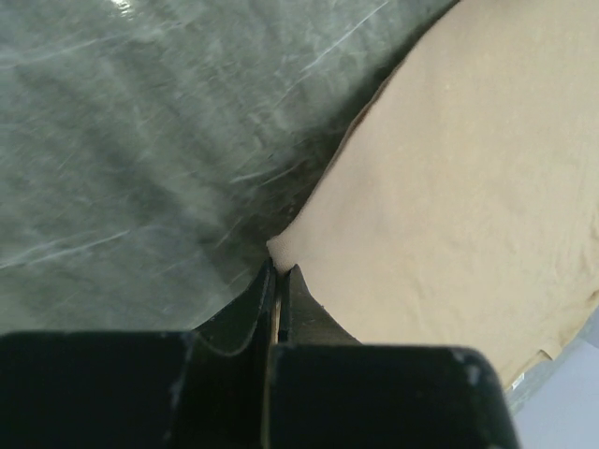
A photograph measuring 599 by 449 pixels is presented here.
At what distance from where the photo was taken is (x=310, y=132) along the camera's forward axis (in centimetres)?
17.8

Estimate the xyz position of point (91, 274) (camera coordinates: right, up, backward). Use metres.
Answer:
(-0.087, -0.020, -0.153)

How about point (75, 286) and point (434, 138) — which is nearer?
point (75, 286)

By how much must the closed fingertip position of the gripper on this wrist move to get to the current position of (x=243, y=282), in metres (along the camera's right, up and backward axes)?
(-0.024, -0.013, -0.050)

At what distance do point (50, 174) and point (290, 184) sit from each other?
0.102 meters

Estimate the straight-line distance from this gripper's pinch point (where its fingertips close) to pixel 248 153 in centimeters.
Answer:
5.6

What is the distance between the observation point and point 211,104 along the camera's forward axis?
0.482 feet

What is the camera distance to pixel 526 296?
42.2cm

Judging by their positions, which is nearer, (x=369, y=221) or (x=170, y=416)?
(x=170, y=416)

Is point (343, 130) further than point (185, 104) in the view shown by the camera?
Yes

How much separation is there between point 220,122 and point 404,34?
0.104 meters

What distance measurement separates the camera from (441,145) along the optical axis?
8.98 inches

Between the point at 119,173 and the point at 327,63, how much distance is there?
0.101 m

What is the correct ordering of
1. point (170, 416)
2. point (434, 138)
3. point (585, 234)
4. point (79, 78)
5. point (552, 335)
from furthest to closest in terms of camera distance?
point (552, 335) > point (585, 234) > point (434, 138) > point (79, 78) > point (170, 416)

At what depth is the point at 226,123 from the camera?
0.154 m

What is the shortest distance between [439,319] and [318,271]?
7.16 inches

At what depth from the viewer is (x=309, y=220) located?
19.5 cm

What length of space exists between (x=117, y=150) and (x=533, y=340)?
569 mm

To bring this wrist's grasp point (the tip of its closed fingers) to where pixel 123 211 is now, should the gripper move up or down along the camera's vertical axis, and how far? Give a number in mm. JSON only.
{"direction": "up", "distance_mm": 24}

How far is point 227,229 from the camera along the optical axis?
178 mm

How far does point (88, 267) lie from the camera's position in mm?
151

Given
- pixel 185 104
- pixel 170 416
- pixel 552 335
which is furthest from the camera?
pixel 552 335

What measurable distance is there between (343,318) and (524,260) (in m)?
0.238

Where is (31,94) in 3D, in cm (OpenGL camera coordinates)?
(-8.5, 4.2, -11.6)

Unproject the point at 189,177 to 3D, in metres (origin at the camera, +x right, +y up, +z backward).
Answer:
(-0.046, 0.021, -0.156)

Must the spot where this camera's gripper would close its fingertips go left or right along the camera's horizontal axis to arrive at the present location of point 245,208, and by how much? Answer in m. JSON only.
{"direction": "left", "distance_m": 0.020}

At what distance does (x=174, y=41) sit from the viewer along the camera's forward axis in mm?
130
